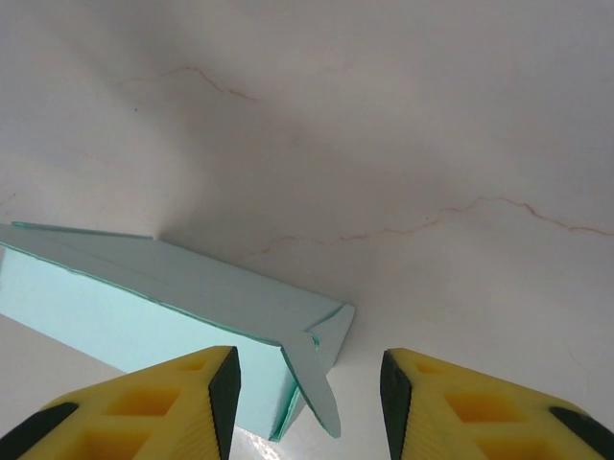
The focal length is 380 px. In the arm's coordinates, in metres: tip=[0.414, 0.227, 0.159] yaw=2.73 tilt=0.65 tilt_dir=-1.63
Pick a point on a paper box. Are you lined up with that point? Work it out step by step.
Paper box: pixel (139, 302)
Going straight down, the gripper lands at: (369, 317)
Gap right in the picture ≈ -0.077 m
Gap up in the picture ≈ 0.012 m
Picture right, in the arm's axes = (cos(yaw), sin(yaw)) = (cos(2.73), sin(2.73)) = (-0.916, 0.400)
Picture up, in the arm's axes = (-sin(yaw), cos(yaw)) = (-0.400, -0.916)
Move = gap right × picture right + gap up × picture up = -0.077 × (-0.916, 0.400) + 0.012 × (-0.400, -0.916) = (0.066, -0.042) m
Goal = tip + move = (0.414, 0.227) + (0.066, -0.042) = (0.480, 0.185) m
Distance to move = √(0.066² + (-0.042)²) = 0.078 m
Lined up (within 0.02 m)? 0.078 ≥ 0.02, so no
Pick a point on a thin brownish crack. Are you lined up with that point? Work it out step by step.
Thin brownish crack: pixel (577, 229)
Going straight down, the gripper lands at: (369, 317)
Gap right in the picture ≈ 0.114 m
Gap up in the picture ≈ 0.050 m
Picture right, in the arm's axes = (cos(yaw), sin(yaw)) = (cos(2.73), sin(2.73)) = (-0.916, 0.400)
Picture up, in the arm's axes = (-sin(yaw), cos(yaw)) = (-0.400, -0.916)
Move = gap right × picture right + gap up × picture up = 0.114 × (-0.916, 0.400) + 0.050 × (-0.400, -0.916) = (-0.124, 0.000) m
Goal = tip + move = (0.414, 0.227) + (-0.124, 0.000) = (0.290, 0.227) m
Distance to move = √((-0.124)² + 0.000²) = 0.124 m
Lined up (within 0.02 m)? 0.124 ≥ 0.02, so no
